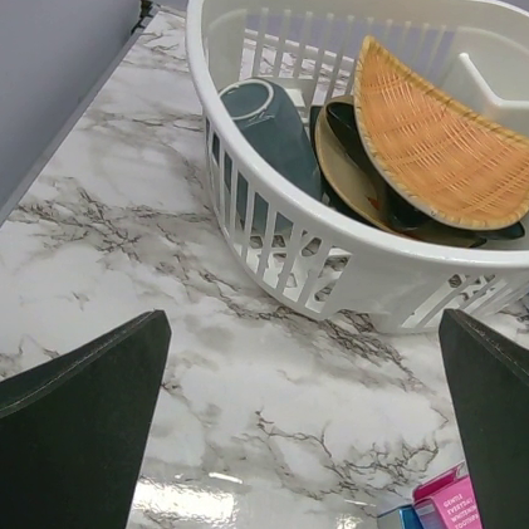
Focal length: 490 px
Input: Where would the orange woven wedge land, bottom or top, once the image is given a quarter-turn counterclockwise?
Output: top
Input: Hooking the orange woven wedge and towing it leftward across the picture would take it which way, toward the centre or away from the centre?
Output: toward the centre
